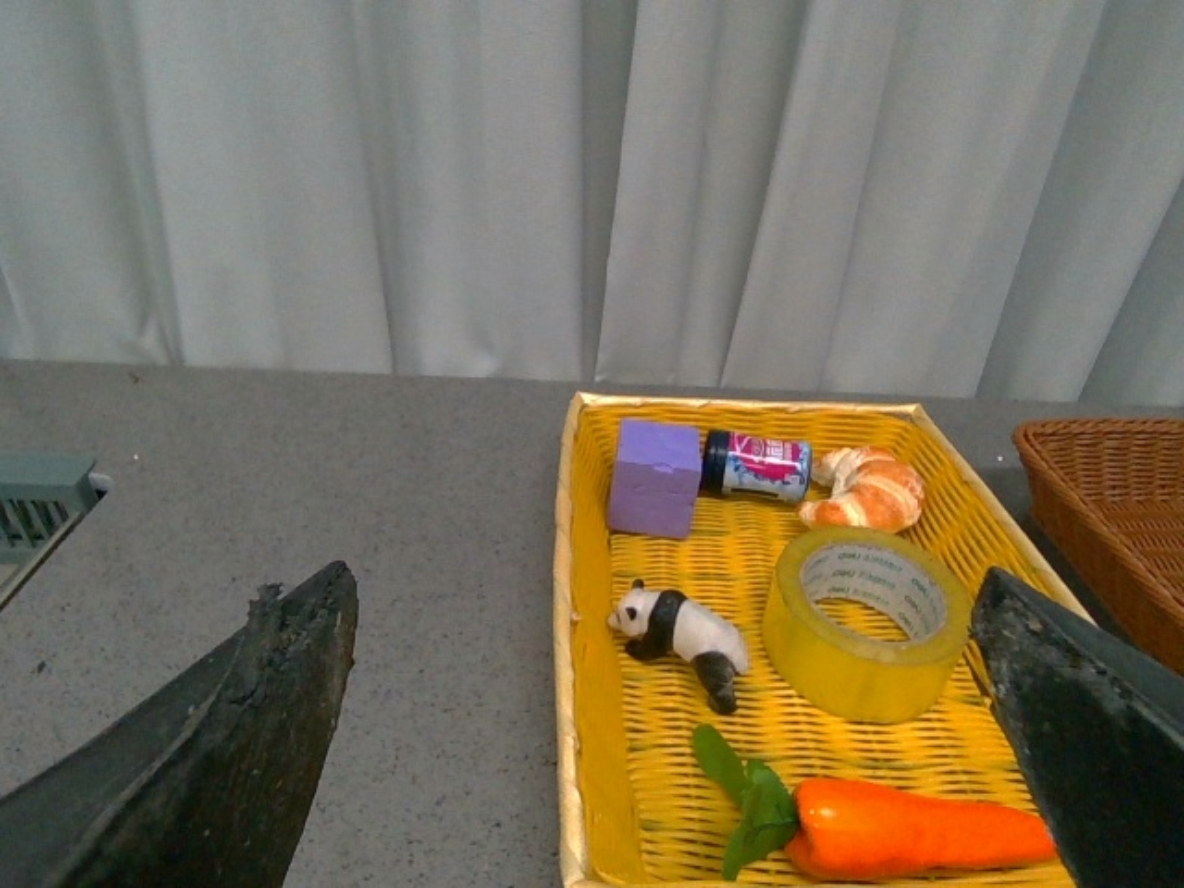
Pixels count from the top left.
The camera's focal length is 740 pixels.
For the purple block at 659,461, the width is 5.9 centimetres.
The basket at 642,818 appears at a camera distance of 35.0 centimetres.
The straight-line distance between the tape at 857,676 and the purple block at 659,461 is 18.3 centimetres.
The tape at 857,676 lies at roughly 39.3 centimetres from the camera.
